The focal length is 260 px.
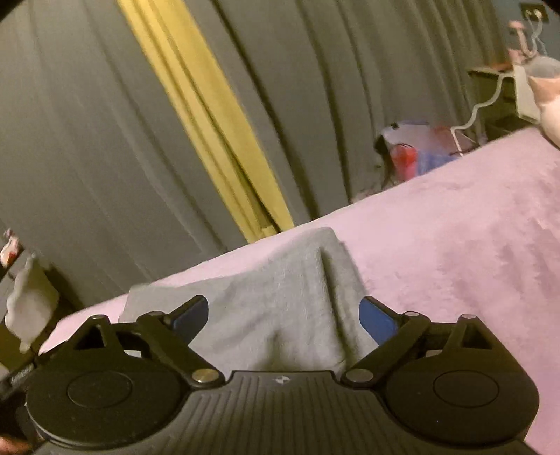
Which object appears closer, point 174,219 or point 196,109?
point 196,109

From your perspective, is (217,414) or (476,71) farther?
(476,71)

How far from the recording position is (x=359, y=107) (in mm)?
981

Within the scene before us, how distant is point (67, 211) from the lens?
1001 mm

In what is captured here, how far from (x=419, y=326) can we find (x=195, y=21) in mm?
1105

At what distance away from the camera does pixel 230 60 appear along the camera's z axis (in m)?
0.799

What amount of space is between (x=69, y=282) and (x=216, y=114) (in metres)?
1.384

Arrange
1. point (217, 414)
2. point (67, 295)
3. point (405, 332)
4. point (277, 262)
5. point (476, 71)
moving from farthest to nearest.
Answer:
point (67, 295) → point (476, 71) → point (277, 262) → point (405, 332) → point (217, 414)

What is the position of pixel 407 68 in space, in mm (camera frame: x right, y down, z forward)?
(560, -768, 900)

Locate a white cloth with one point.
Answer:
[28,308]

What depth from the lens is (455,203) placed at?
1.017 feet

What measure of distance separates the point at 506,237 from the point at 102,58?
1323 millimetres

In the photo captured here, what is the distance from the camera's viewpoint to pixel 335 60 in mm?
859

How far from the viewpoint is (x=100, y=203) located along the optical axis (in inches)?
39.98

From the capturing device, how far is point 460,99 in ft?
3.175

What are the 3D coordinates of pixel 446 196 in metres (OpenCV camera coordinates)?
(0.241, -0.062, 0.330)

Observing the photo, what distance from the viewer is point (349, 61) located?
0.864m

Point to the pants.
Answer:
[280, 308]

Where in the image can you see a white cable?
(497, 94)

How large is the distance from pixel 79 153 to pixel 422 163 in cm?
144.9
